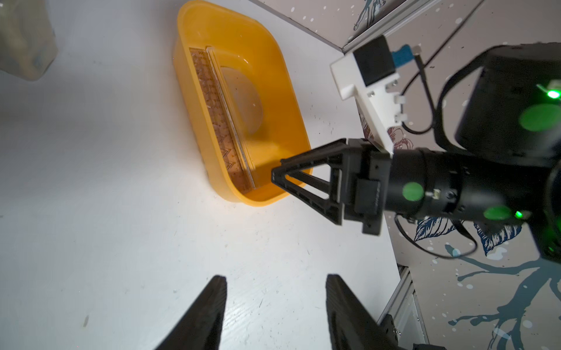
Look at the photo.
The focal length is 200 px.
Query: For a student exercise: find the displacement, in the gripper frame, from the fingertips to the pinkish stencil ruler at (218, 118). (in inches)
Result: 3.4 to the left, then 0.9 up, then 9.0 forward
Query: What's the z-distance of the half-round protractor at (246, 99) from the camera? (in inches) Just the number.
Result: 13.0
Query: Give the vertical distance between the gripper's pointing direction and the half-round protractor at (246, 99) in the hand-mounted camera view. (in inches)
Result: 1.5 up
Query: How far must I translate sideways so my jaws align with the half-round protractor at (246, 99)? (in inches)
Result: 2.1 to the left
